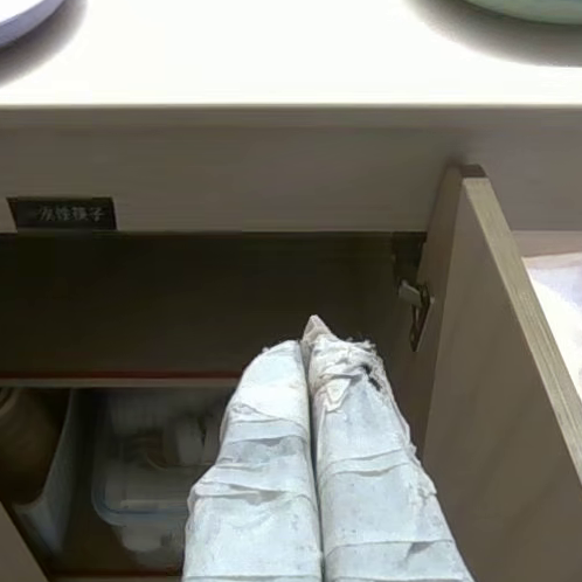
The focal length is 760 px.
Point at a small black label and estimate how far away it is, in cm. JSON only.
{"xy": [41, 213], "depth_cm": 47.6}
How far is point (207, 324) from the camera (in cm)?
83.3
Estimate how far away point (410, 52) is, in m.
0.42
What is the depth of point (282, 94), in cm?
40.2
